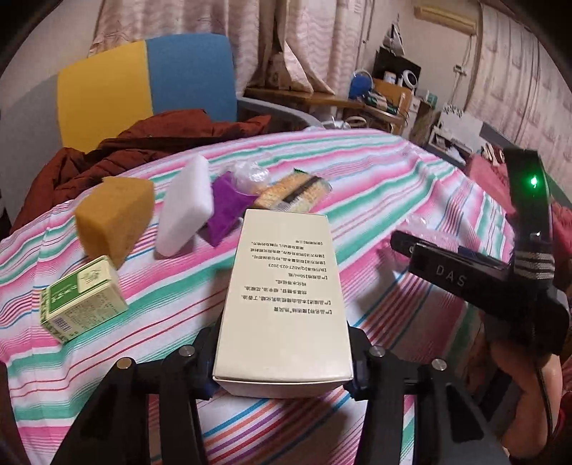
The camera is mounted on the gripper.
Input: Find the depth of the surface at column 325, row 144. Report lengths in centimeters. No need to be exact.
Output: Its depth is about 38 centimetres.
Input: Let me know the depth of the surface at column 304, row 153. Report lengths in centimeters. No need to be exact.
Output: Estimated at 33 centimetres.
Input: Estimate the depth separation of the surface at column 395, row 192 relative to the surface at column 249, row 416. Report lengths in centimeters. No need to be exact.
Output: By about 19 centimetres.
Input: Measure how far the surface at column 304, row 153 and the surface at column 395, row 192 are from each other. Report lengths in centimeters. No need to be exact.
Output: 16 centimetres
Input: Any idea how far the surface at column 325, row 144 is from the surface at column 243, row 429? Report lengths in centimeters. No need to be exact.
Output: I'd say 43 centimetres.
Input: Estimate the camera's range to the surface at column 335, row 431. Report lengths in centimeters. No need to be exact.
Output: Depth: 9 centimetres.
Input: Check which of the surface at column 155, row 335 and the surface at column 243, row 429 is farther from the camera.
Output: Probably the surface at column 155, row 335.
